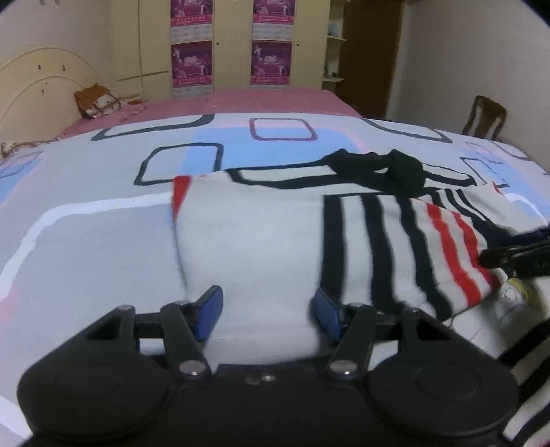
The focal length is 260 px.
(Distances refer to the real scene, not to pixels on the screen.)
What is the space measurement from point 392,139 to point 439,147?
0.14 m

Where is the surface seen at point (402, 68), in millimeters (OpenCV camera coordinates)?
(1815, -2292, 2655)

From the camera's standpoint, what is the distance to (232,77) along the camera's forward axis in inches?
85.51

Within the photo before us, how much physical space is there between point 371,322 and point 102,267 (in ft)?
0.66

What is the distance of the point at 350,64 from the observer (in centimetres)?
261.7

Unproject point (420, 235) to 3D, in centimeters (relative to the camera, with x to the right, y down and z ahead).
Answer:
(13.7, 0.1, 20.7)

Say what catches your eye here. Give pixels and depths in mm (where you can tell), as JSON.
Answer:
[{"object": "brown bag", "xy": [98, 101], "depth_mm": 1363}, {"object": "small white garment", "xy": [261, 241], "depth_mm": 204}, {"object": "black garment", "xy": [382, 170], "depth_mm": 323}, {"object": "patterned bedsheet", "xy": [86, 213], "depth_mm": 229}, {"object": "wooden chair", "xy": [485, 119]}, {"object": "pink bed cover", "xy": [268, 101], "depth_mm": 1502}]

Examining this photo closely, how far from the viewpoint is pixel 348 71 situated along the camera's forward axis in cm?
267.0

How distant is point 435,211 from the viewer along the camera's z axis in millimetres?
233

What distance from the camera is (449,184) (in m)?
0.32

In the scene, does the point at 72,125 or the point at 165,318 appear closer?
the point at 165,318

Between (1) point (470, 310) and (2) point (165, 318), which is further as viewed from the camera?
(1) point (470, 310)

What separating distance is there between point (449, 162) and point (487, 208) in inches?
6.33

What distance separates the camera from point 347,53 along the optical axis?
2.50 m

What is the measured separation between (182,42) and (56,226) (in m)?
2.51

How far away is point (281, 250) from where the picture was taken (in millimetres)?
198

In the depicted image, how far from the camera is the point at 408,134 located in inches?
19.30

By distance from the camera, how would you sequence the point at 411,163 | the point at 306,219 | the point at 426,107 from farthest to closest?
1. the point at 426,107
2. the point at 411,163
3. the point at 306,219
